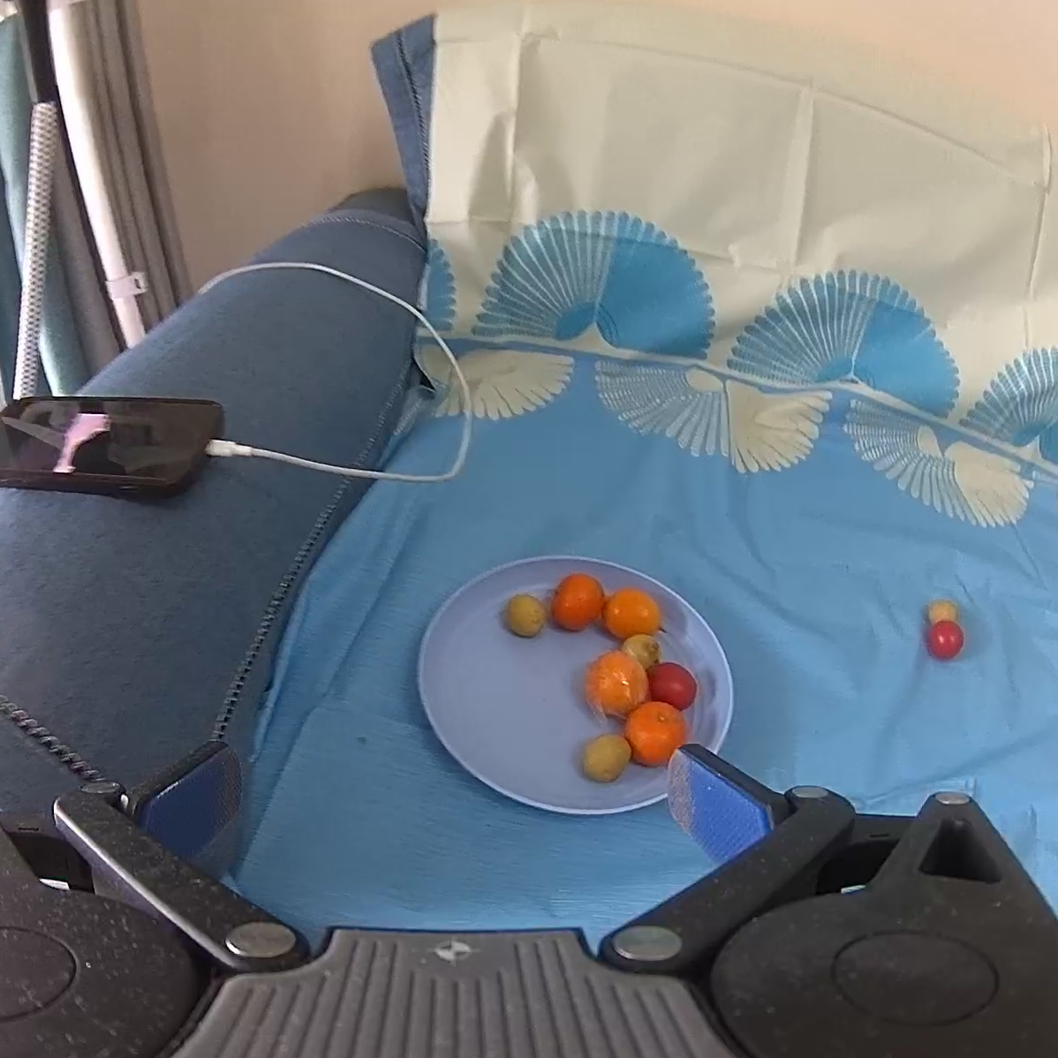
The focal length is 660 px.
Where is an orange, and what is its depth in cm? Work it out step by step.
Location: (655, 727)
Endpoints: (655, 702), (655, 765)
Size in pixels = 765 - 702 = 63 px
Real size ≈ 3.6 cm
Depth = focal length × real size / size in pixels = 660 × 3.6 / 63 = 37.7 cm
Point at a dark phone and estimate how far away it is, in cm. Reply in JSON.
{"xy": [81, 444], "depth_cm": 31.2}
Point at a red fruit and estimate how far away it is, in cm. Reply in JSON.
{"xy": [670, 683], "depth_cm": 37.7}
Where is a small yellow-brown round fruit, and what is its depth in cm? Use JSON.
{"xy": [607, 755], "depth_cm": 34.6}
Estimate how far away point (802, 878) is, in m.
0.072
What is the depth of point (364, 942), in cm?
6.0
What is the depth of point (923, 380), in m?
0.541
